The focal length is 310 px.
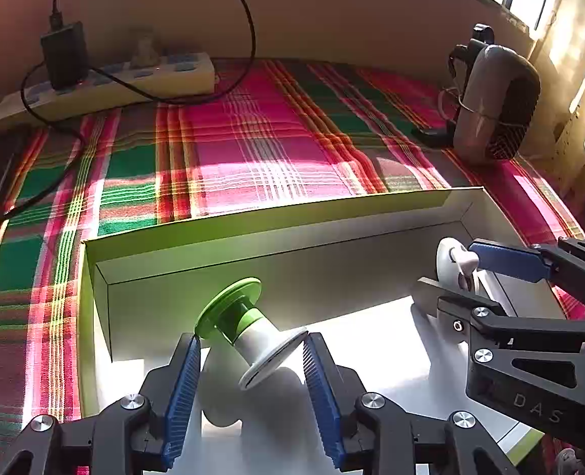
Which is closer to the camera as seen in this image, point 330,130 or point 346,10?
point 330,130

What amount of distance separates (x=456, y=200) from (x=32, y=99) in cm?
39.3

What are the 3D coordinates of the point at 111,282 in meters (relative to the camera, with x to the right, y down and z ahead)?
(-0.087, 0.021, 0.132)

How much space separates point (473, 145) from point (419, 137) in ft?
0.193

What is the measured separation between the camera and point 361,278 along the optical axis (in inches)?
6.45

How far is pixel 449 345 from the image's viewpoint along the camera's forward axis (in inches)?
5.82

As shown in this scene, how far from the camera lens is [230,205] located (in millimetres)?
183

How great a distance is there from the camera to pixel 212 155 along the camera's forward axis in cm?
21.4

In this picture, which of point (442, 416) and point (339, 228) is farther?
point (339, 228)

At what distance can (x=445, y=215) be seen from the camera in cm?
20.0

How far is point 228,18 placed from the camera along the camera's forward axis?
0.327 m

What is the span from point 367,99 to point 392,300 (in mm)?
274

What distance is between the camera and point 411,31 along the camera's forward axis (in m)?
0.398

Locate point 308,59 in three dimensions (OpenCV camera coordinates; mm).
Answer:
(31, -263, 409)

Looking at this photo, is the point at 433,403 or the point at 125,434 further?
the point at 433,403

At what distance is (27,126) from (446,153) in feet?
1.384

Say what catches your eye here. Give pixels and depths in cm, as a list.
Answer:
- plaid cloth [250,152]: 22.4 cm
- green-and-white spool [247,329]: 11.0 cm
- power strip [131,77]: 24.9 cm

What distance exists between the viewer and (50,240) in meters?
0.145
